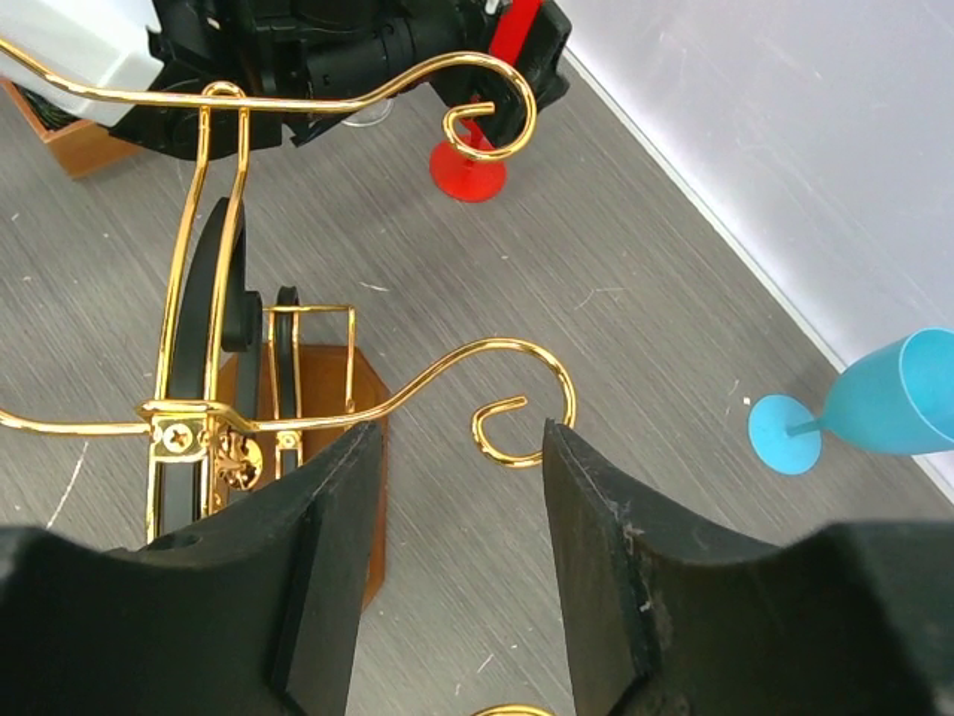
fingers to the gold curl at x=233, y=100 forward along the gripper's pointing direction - 14 cm.
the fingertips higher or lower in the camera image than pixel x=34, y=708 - Higher.
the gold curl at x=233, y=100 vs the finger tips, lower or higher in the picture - Higher.
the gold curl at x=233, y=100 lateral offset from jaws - 9 cm left.
